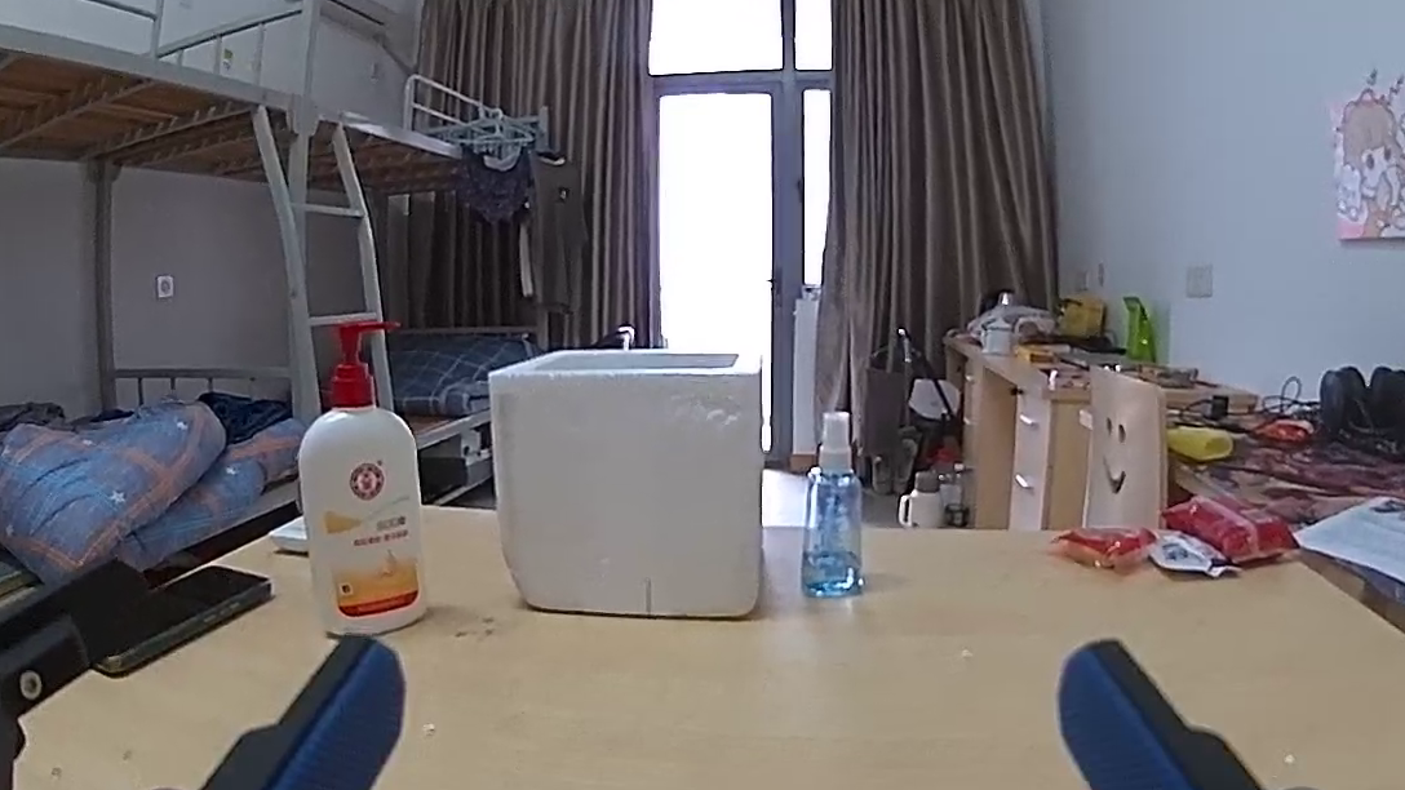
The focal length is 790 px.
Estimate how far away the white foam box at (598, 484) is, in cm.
50.4
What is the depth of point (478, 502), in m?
3.31
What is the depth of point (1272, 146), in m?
1.45
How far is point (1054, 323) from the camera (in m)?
2.82
